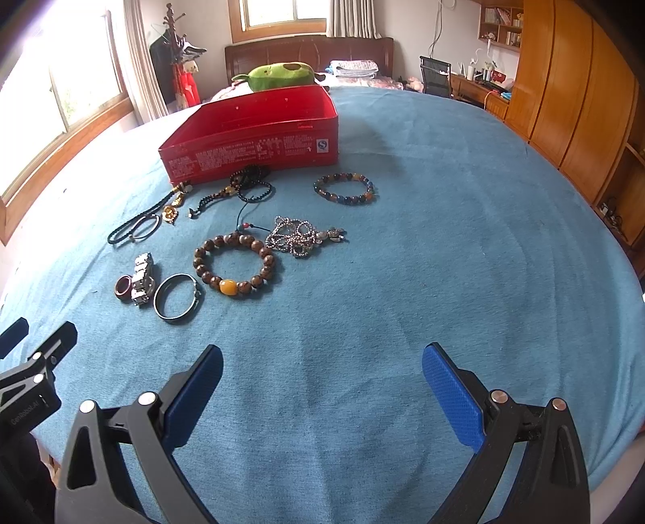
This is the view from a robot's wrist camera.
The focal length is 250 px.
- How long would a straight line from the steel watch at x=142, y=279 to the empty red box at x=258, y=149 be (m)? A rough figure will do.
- 0.20 meters
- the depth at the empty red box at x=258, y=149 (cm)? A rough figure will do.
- 27 centimeters
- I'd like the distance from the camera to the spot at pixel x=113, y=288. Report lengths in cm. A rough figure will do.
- 20 centimeters
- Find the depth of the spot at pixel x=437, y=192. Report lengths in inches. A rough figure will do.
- 11 inches
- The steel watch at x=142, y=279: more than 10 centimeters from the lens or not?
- yes
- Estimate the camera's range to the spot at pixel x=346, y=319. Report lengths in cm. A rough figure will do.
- 18 centimeters
